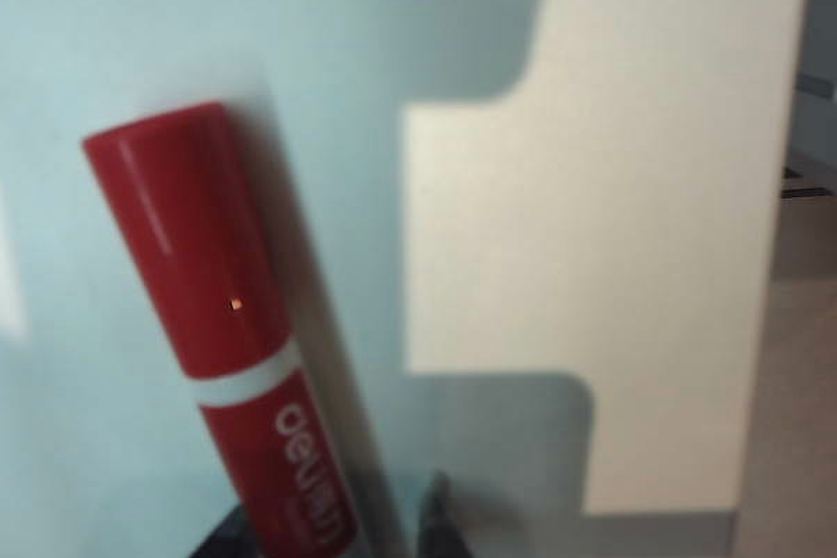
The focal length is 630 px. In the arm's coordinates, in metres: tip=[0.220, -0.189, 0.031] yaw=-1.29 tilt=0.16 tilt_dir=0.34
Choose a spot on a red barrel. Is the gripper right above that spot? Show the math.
Red barrel: at (229, 348)
Where the gripper would land: (339, 519)
Gap right in the image ≈ -0.011 m
Gap up in the image ≈ 0.032 m
Image right, in the arm's axes = (cos(yaw), sin(yaw)) = (cos(-1.29), sin(-1.29)) = (0.277, -0.961)
Image up, in the arm's axes = (-sin(yaw), cos(yaw)) = (0.961, 0.277)
Move = gap right × image right + gap up × image up = -0.011 × (0.277, -0.961) + 0.032 × (0.961, 0.277) = (0.028, 0.019) m
Target = tip + move = (0.220, -0.189) + (0.028, 0.019) = (0.248, -0.170) m
Distance to move = √(0.028² + 0.019²) = 0.034 m
Lined up (within 0.02 m)? 0.034 ≥ 0.02, so no
